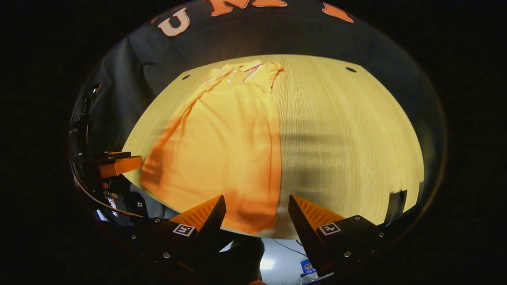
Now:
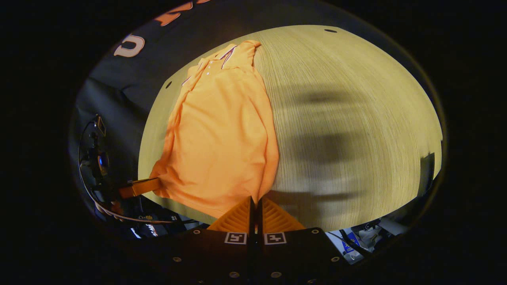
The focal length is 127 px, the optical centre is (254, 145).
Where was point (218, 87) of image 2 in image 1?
[236, 97]
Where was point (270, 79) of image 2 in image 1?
[282, 105]
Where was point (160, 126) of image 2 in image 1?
[165, 112]
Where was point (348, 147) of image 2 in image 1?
[328, 175]
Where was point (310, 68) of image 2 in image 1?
[318, 105]
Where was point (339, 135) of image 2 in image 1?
[323, 164]
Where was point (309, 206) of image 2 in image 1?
[285, 215]
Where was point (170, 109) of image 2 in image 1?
[180, 101]
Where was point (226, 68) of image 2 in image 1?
[247, 82]
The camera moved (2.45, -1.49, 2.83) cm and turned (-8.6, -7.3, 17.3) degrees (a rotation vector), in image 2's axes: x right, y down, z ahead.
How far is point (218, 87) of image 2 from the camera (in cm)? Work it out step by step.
Same point in image 1: (236, 97)
Lens distortion: too large to triangulate
Estimated depth ≈ 23.7 cm
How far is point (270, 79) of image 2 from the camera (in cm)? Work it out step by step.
Same point in image 1: (282, 105)
Lens distortion: too large to triangulate
Estimated depth ≈ 20.4 cm
